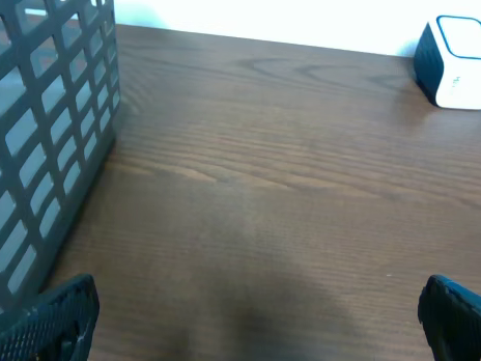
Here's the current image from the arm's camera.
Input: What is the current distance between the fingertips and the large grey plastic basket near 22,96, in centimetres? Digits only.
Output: 15.7
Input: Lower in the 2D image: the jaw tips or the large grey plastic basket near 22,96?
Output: the jaw tips
